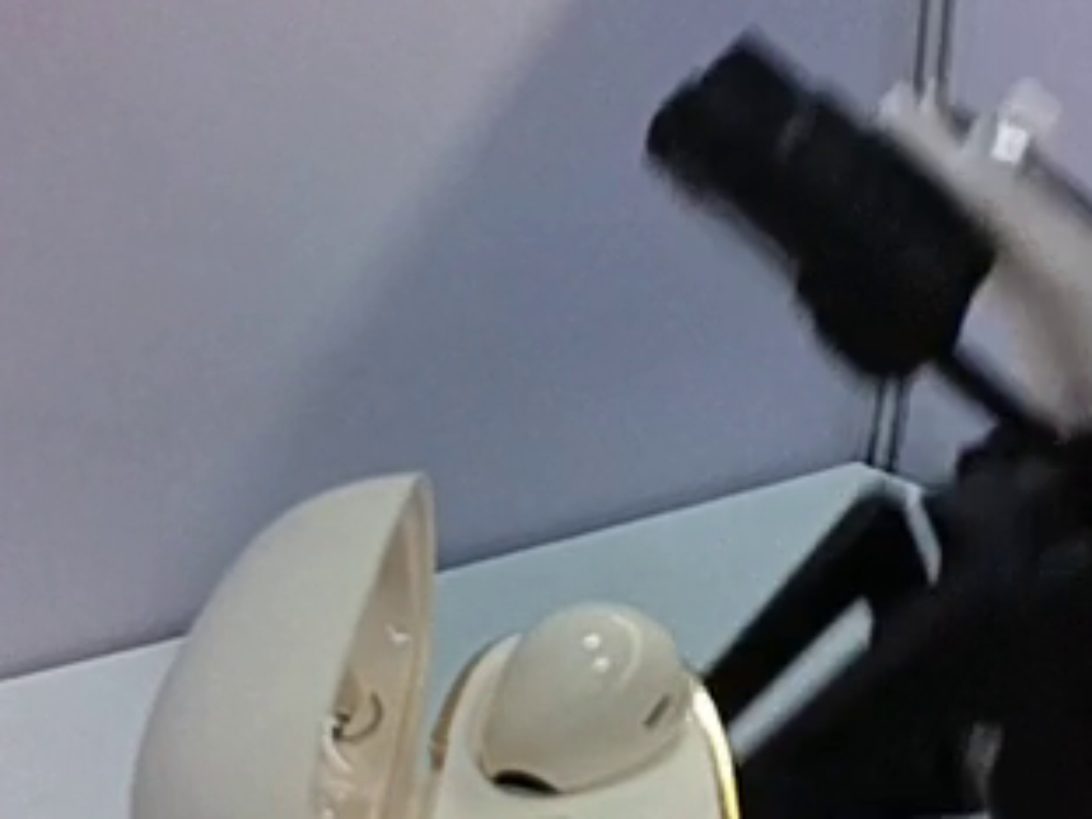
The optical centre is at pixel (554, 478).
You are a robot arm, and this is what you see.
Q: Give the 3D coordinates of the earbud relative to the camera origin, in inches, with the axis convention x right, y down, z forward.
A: (0.1, 0.6, 3.3)
